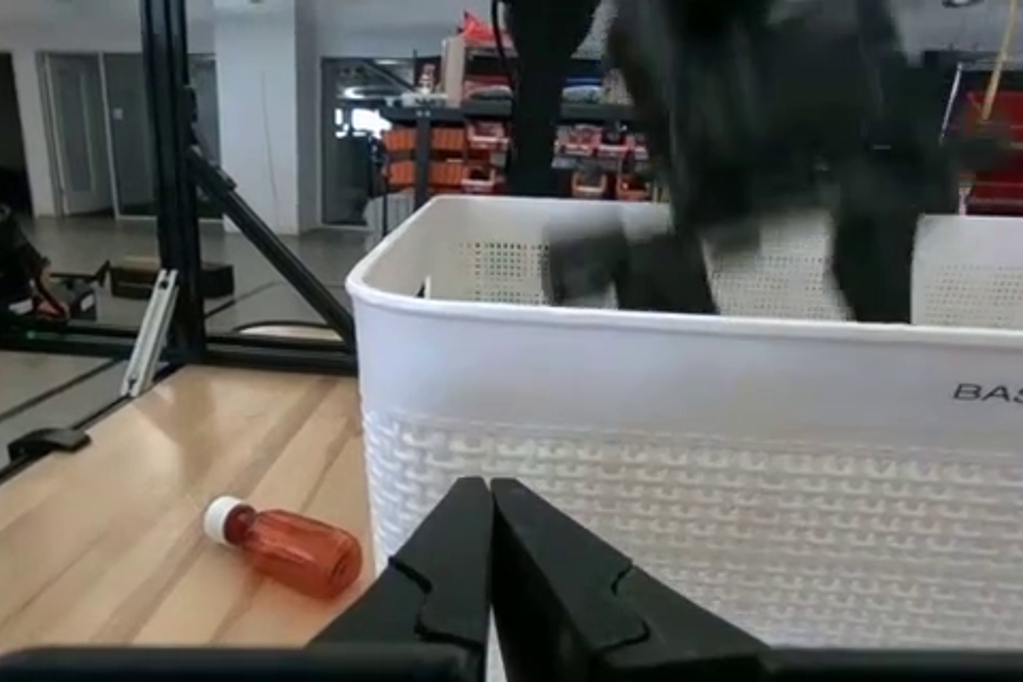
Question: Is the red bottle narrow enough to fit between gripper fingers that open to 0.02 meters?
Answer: nope

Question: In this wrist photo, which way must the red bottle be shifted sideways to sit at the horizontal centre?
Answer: right

